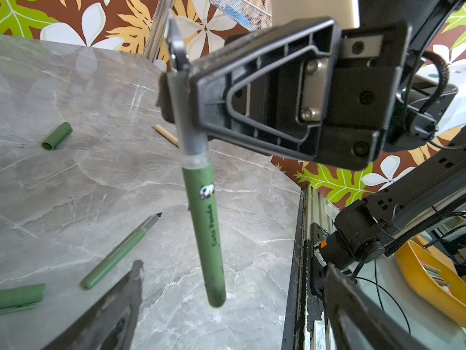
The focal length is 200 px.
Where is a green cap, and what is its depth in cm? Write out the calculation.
Pixel: (57, 136)
Opposite edges: (45, 149), (69, 124)
Apparent span = √((69 - 45)² + (149 - 124)²) = 35 px
Physical span ≈ 5.2 cm
Distance from the camera = focal length × physical span / apparent span = 200 × 5.2 / 35 = 29.7 cm
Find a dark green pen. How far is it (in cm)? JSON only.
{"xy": [205, 226], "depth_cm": 8.4}
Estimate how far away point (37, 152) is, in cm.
27.5
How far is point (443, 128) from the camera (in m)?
0.20
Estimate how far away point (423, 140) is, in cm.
18.7
